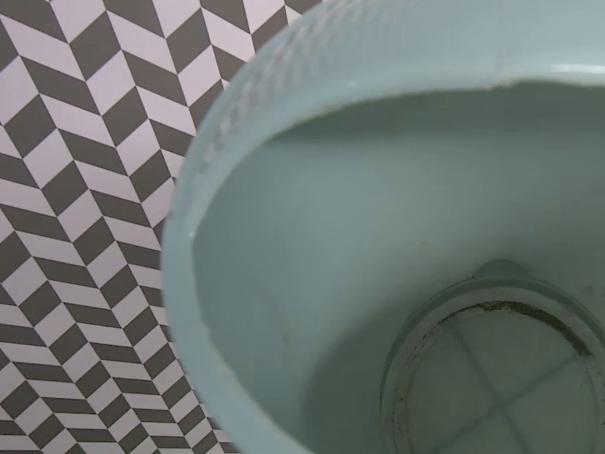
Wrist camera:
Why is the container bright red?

It isn't red; it's a pale blue-green.

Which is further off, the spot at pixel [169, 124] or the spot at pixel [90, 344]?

the spot at pixel [90, 344]

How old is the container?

Can't tell from the photo.

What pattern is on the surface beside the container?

It has a zigzag pattern of dark grey and pale parallelograms.

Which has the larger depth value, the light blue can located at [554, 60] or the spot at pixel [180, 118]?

the spot at pixel [180, 118]

